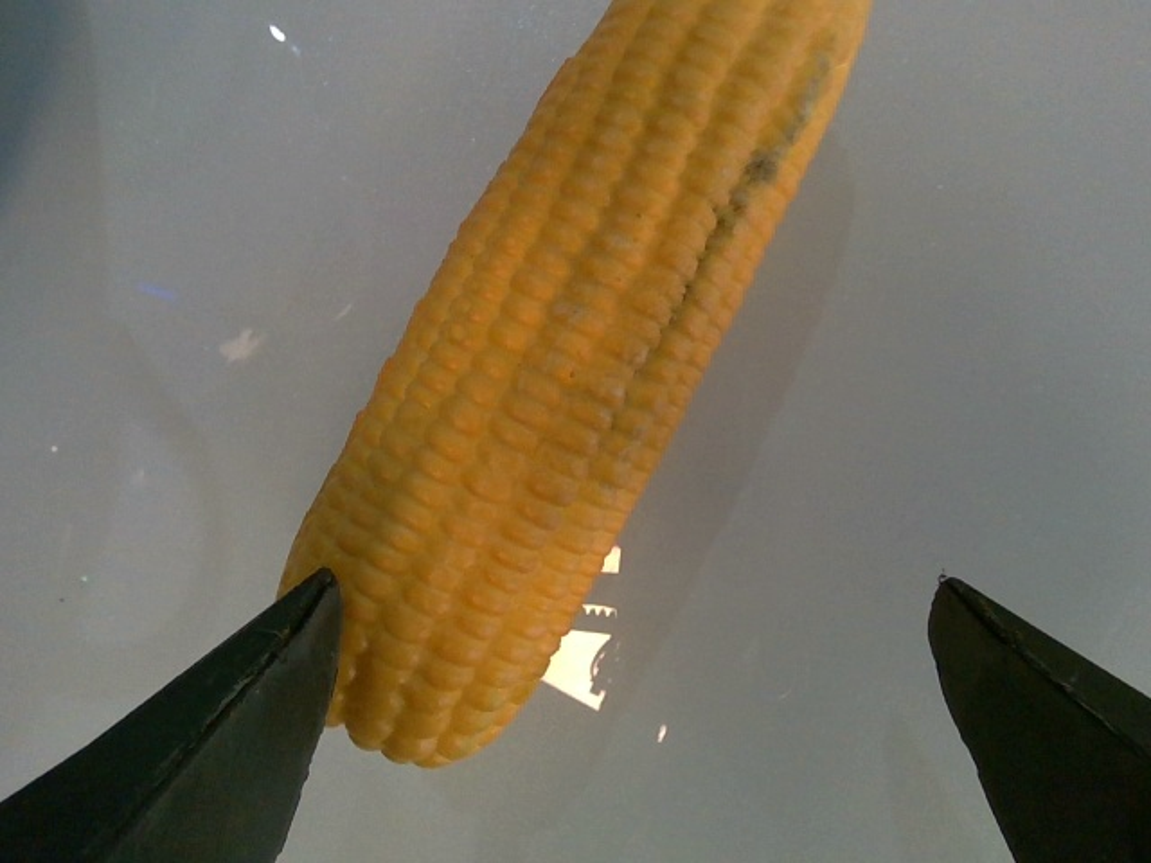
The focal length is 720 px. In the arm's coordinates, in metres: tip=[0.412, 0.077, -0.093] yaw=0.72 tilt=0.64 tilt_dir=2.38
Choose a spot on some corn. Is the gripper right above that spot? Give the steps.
Corn: at (513, 430)
Spot straight below the gripper: (626, 571)
Gap right in the picture ≈ -0.017 m
Gap up in the picture ≈ 0.023 m
Picture right, in the arm's axes = (cos(yaw), sin(yaw)) = (cos(0.72), sin(0.72)) = (0.752, 0.659)
Picture up, in the arm's axes = (-sin(yaw), cos(yaw)) = (-0.659, 0.752)
Move = gap right × picture right + gap up × picture up = -0.017 × (0.752, 0.659) + 0.023 × (-0.659, 0.752) = (-0.028, 0.006) m
New position = tip + move = (0.412, 0.077) + (-0.028, 0.006) = (0.384, 0.083) m
Distance to move = √((-0.028)² + 0.006²) = 0.029 m
Lined up (within 0.02 m)? 0.029 ≥ 0.02, so no
